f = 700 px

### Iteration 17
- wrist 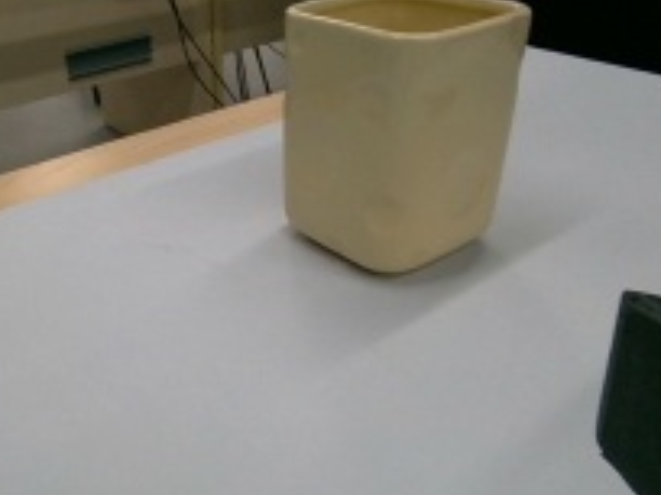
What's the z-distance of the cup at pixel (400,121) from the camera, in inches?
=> 11 in
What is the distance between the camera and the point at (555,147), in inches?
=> 19 in
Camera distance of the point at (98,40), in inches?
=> 58 in
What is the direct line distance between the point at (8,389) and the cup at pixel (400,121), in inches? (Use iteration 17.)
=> 7 in
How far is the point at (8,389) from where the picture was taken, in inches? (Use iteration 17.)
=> 10 in

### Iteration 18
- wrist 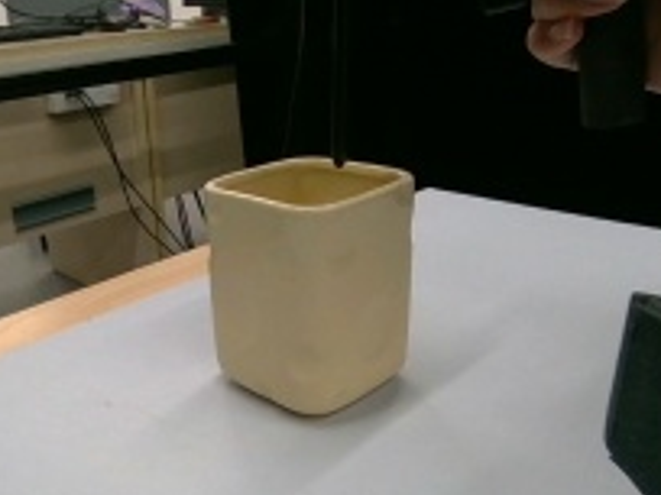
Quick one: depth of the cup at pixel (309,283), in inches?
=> 12 in
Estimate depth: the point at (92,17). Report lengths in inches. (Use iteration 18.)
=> 67 in
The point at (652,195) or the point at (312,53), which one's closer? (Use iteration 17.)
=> the point at (312,53)
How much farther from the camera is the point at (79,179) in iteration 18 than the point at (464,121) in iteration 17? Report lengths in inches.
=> 49 in
